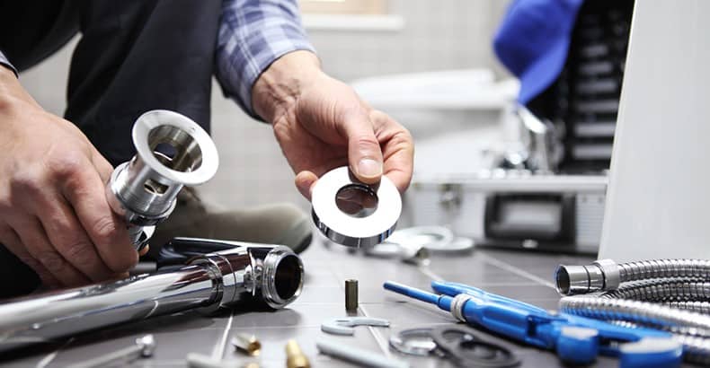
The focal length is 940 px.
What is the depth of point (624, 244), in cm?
67.2
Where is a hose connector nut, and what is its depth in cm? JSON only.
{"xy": [587, 277], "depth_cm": 61.8}
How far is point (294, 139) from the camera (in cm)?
80.0
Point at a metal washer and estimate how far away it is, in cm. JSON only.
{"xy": [349, 223], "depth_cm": 64.9}
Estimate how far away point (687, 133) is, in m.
0.656
